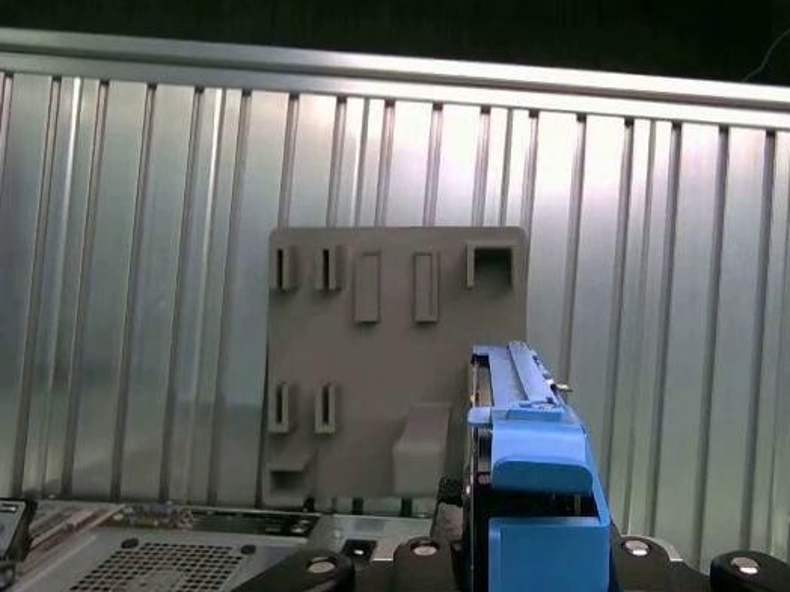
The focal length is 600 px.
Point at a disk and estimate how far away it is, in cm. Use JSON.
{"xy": [528, 469], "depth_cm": 10.6}
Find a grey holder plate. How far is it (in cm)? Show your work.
Location: (395, 366)
Edges: (390, 496), (395, 227)
Span in the image = √((395 - 390)² + (496 - 227)²) = 269 px
Physical span ≈ 21.5 cm
Depth = focal length × physical span / span in the image = 600 × 21.5 / 269 = 48.0 cm
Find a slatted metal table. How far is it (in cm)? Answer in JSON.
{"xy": [725, 303], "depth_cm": 49.0}
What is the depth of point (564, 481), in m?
0.106
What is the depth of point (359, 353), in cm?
47.6
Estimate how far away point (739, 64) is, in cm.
129.5
